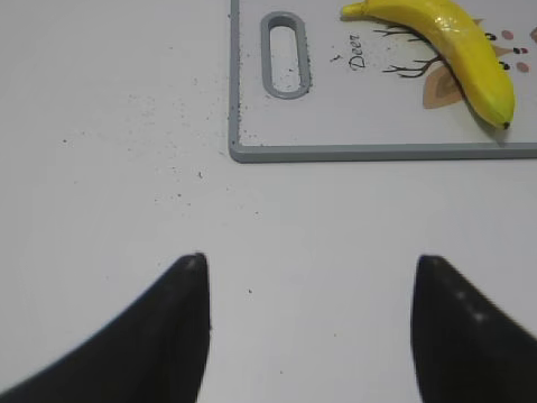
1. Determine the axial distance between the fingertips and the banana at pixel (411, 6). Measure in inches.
15.7 inches
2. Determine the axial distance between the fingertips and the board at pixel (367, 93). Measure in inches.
13.5 inches
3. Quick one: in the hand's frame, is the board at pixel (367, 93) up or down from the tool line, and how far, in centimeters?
4.3 centimeters down
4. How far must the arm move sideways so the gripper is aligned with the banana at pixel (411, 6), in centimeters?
9.3 centimeters to the right
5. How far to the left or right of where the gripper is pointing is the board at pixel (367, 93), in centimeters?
5.1 centimeters to the right
